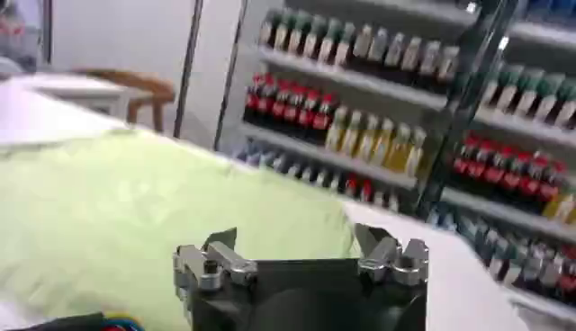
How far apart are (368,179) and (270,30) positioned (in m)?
0.802

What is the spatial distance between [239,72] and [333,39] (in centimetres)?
51.0

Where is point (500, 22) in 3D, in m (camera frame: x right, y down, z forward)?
(0.720, -0.509, 1.013)

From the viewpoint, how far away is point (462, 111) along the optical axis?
3.691 ft

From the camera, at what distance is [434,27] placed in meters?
1.194

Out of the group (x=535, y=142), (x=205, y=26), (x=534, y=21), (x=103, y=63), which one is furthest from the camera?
(x=103, y=63)

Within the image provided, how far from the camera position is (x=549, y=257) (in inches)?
46.91

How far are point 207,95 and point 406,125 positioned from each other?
1.434m

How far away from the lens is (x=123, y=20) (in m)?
2.136

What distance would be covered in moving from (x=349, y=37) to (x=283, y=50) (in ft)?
0.946

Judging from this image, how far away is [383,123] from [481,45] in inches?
17.49

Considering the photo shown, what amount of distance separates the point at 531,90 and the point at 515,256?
0.665 meters

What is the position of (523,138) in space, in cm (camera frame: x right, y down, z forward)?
(95.2, -13.2, 121.0)

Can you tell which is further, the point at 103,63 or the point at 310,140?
the point at 103,63

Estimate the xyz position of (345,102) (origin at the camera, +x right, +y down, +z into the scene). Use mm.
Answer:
(243, -309, 1352)

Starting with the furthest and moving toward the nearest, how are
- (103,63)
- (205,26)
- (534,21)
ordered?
(103,63) > (205,26) > (534,21)

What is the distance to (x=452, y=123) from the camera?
3.757 feet

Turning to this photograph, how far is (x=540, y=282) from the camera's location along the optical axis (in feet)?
3.971

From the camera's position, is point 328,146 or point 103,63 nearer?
point 328,146

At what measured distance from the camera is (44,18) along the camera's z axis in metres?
2.270

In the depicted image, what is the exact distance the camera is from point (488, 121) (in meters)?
1.181

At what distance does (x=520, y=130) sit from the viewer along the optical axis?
47.43 inches

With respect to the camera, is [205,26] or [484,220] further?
[205,26]
